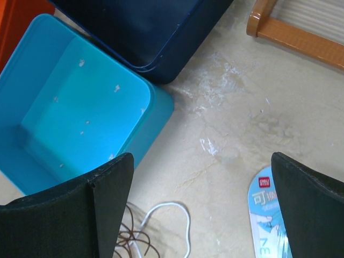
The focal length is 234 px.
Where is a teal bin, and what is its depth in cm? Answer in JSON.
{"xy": [68, 107], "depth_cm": 31.7}
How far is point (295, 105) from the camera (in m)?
0.253
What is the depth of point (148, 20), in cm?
29.6
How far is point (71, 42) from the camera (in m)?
0.319
